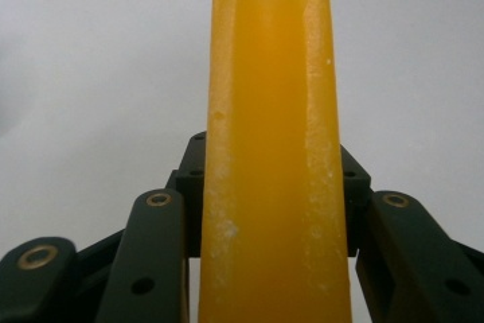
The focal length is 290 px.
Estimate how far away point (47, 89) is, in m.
0.192
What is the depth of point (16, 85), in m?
0.191
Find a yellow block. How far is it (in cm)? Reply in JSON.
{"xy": [274, 275], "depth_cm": 6.6}
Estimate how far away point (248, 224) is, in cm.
6.9
